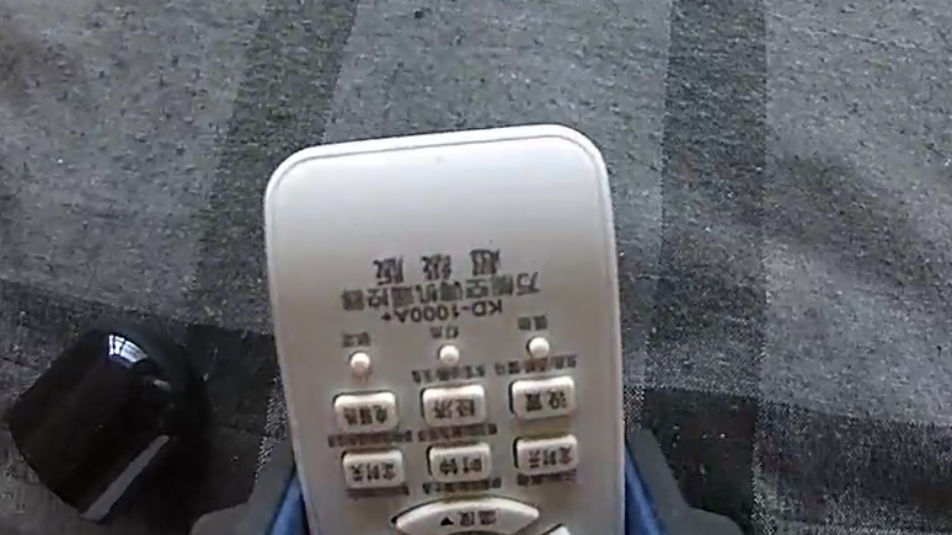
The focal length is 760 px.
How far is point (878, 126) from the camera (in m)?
0.189
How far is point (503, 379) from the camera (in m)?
0.100
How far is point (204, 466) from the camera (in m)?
0.172
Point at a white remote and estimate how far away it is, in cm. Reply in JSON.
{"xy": [445, 279], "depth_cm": 9.8}
